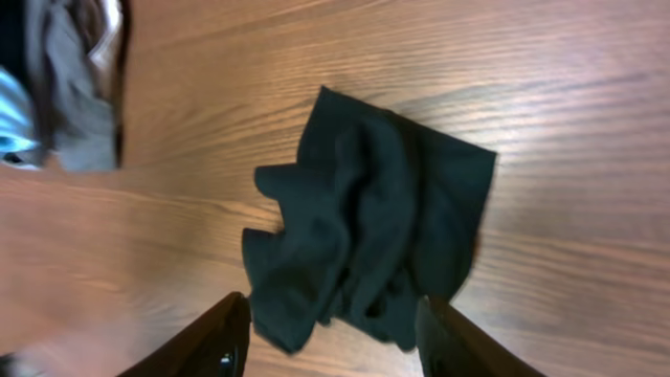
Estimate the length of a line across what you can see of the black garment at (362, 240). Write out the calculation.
Real size ≈ 17.5 cm
Edge pixels: (281, 211), (465, 277)
Size in pixels = √((465 - 281)² + (277 - 211)²) = 195 px
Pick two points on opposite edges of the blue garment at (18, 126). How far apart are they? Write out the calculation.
Real size ≈ 8.7 cm
Edge pixels: (18, 83), (18, 151)
Size in pixels = 151 - 83 = 68 px
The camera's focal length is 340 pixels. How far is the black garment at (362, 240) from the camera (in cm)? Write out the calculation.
Distance from the camera = focal length · real size / size in pixels = 340 · 17.5 / 195 = 30.5 cm
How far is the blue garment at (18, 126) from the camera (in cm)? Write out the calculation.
Distance from the camera = focal length · real size / size in pixels = 340 · 8.7 / 68 = 43.5 cm
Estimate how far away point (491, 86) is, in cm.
27.8
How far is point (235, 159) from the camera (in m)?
0.419
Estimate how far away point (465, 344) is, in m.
0.064
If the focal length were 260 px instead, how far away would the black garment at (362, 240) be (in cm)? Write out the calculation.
Distance from the camera = focal length · real size / size in pixels = 260 · 17.5 / 195 = 23.3 cm
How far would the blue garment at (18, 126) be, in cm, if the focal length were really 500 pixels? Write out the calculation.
Distance from the camera = focal length · real size / size in pixels = 500 · 8.7 / 68 = 64.0 cm
